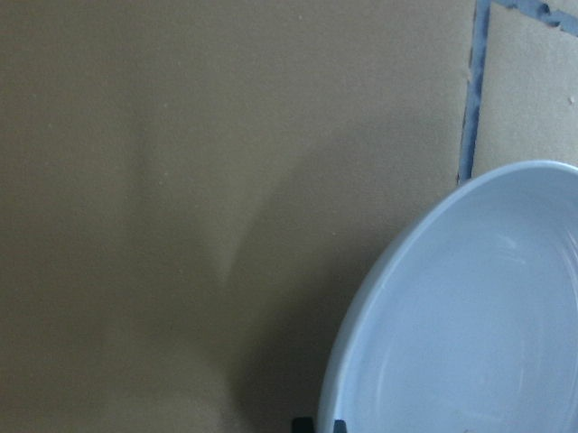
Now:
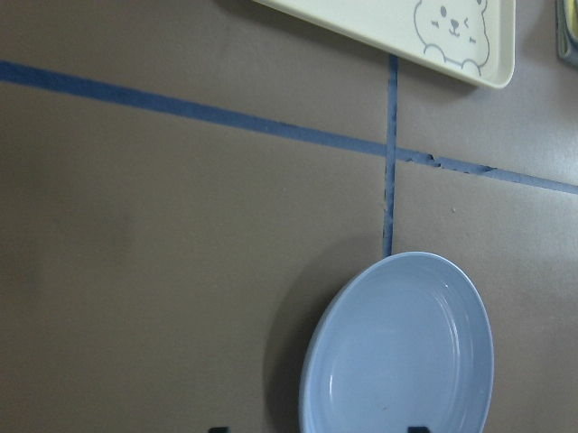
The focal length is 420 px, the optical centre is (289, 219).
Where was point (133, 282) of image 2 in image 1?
[4, 149]
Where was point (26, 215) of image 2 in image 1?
out of view
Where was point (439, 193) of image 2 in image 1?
[553, 70]
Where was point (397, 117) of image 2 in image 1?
out of view
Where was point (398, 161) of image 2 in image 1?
[495, 5]
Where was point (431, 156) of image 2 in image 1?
[546, 7]
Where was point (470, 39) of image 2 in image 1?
out of view
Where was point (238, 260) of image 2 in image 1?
[215, 133]
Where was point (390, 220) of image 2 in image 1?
[476, 101]
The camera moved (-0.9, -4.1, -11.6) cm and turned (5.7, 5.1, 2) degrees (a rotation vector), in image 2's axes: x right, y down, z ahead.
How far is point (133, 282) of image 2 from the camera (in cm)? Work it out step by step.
Match in image 1: (4, 149)
Lens distortion: small
With the camera's turn undone = (4, 149) rotated by (-5.7, -5.1, -2) degrees = (-52, 199)
Disparity in x = -52 - 133 = -185 px
Pixels from centre = -52 - 289 = -341 px
Depth = (focal length * move right - pixels from centre * move ahead) / disparity = (420 * (-0.9) - (-341) * (-11.6)) / (-185) = (-378 - 3955.6) / (-185) = -4333.6 / (-185) = 23.4 cm
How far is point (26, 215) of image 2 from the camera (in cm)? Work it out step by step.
Match in image 1: out of view, so can't triangulate
Depth: about 20.7 cm
